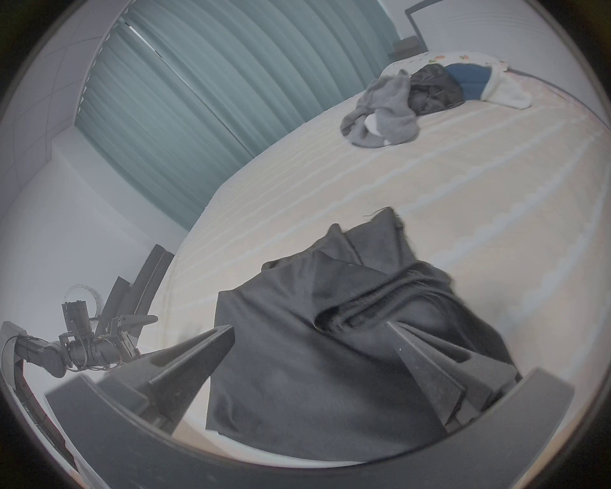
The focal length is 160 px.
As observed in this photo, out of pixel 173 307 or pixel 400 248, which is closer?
pixel 400 248

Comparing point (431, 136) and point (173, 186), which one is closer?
point (431, 136)

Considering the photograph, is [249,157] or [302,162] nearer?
[302,162]

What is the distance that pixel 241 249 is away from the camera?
36.1 cm

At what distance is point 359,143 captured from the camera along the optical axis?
1.055 feet

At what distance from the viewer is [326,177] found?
332 millimetres

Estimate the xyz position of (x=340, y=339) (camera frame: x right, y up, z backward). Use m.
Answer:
(0.031, -0.083, -0.131)

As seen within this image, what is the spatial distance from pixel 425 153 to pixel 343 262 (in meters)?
0.23

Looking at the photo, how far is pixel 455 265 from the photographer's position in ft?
0.39

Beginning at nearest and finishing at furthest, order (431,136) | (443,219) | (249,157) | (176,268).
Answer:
(443,219)
(431,136)
(176,268)
(249,157)

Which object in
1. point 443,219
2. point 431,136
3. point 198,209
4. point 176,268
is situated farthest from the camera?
point 198,209

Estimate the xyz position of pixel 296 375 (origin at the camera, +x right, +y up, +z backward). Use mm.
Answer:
(-8, -121, -129)

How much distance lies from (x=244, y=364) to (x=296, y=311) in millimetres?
97

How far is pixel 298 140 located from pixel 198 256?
68.1cm

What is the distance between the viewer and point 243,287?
253 mm

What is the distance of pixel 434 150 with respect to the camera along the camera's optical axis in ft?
0.67

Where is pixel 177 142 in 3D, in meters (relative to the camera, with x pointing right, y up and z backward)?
(-1.331, 1.064, -1.265)

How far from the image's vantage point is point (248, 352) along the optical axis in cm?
17.4

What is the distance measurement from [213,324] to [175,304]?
0.999ft

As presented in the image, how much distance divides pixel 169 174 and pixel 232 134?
3.195 ft

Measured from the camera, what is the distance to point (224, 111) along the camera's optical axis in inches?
44.15

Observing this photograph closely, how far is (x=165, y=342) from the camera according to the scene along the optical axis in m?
0.35

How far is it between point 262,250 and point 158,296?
762mm
